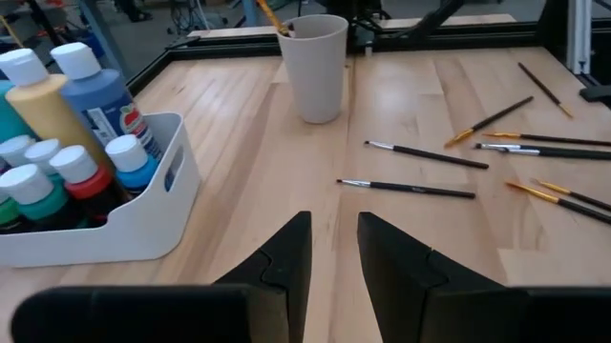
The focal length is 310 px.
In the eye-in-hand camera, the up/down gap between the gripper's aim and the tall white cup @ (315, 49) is 6.9 centimetres up.
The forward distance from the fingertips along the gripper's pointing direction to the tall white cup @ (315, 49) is 26.6 centimetres.
